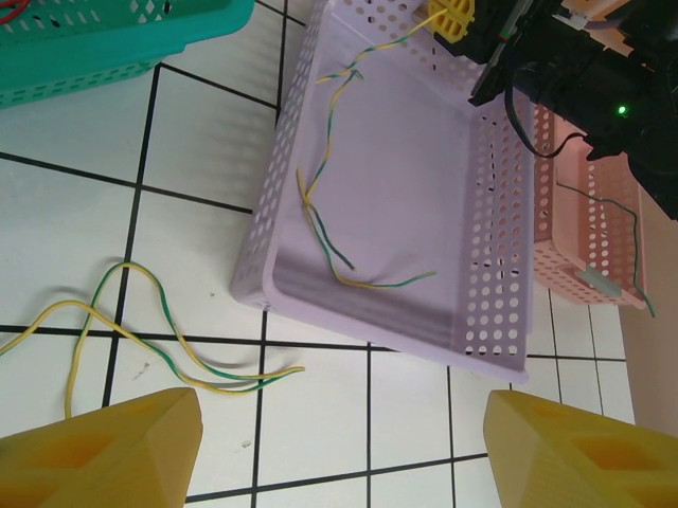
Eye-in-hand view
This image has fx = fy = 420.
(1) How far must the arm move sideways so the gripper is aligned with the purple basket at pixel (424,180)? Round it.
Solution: Probably 4 in right.
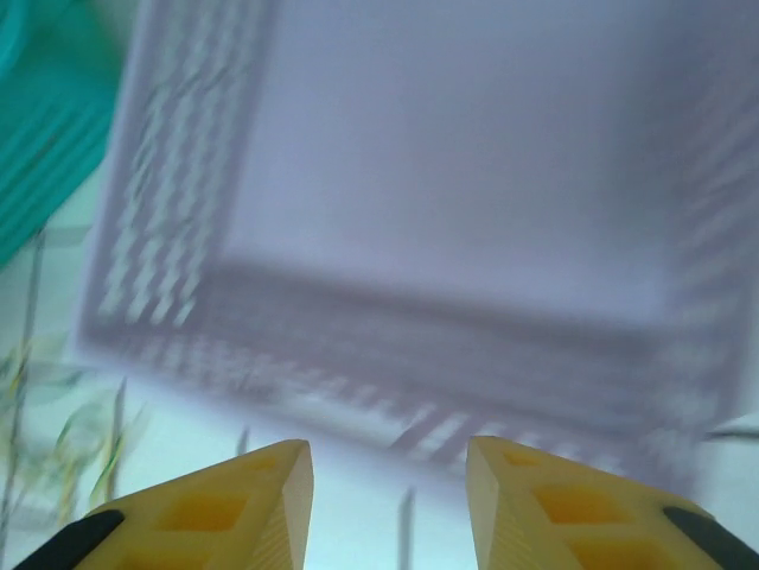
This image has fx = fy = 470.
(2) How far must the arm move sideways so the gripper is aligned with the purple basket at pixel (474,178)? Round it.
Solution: Probably 2 in right.
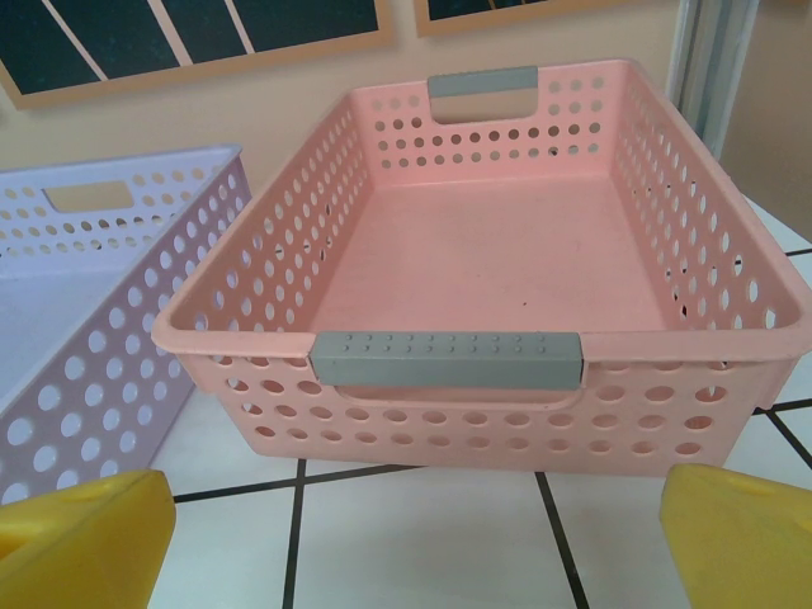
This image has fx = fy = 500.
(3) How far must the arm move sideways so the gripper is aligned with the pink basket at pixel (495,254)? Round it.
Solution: Probably 2 in right.
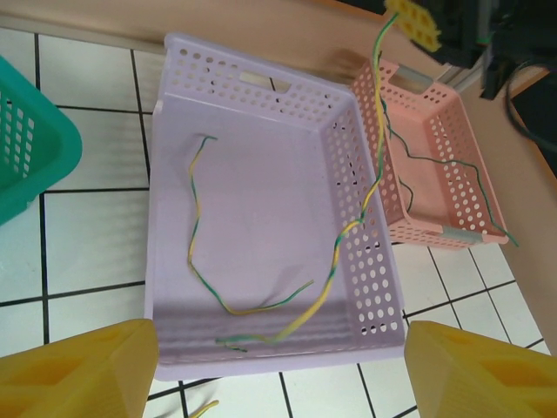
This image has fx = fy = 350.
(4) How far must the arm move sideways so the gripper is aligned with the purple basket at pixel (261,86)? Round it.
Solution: Probably 1 in left.
